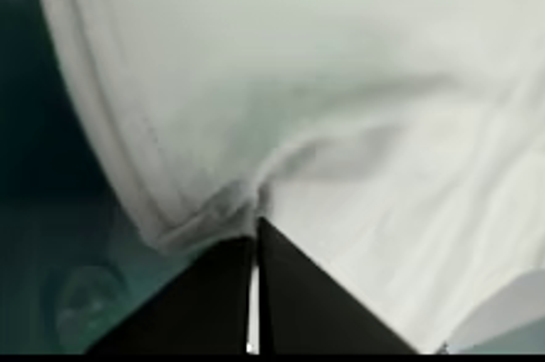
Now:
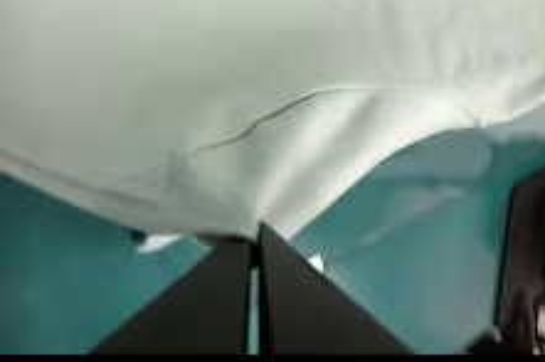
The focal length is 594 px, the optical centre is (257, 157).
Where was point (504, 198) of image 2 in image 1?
out of view
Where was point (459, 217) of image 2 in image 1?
out of view
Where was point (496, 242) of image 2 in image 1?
out of view
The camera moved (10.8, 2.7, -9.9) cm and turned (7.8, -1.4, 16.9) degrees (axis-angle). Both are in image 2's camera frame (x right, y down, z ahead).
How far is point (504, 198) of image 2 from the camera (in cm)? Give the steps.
Same point in image 1: out of view, so can't triangulate
Estimated depth ≈ 57.2 cm
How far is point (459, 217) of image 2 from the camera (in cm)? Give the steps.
Same point in image 1: out of view, so can't triangulate
Estimated depth ≈ 53.3 cm
